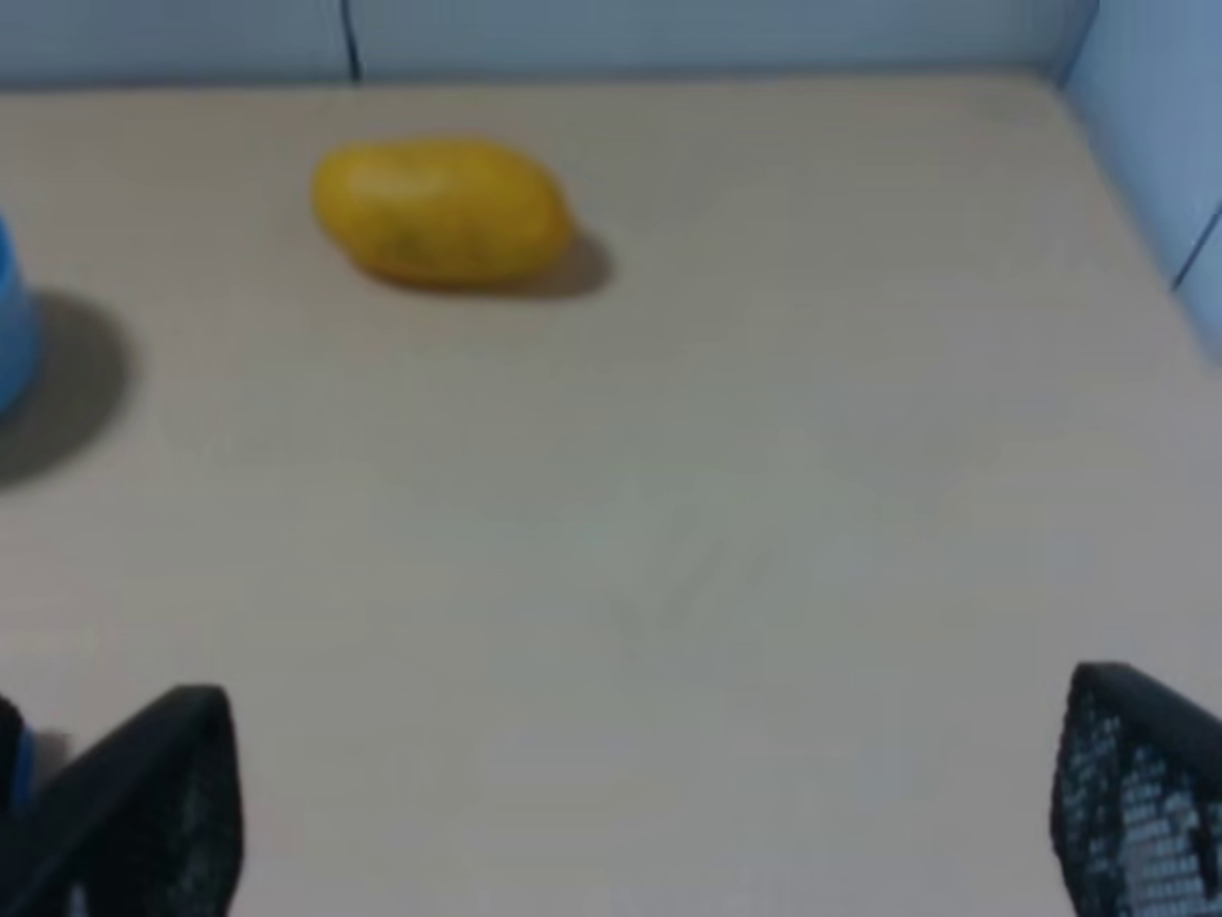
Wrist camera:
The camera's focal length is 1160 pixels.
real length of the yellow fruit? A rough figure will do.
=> 4 inches, roughly.
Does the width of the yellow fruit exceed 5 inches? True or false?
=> false
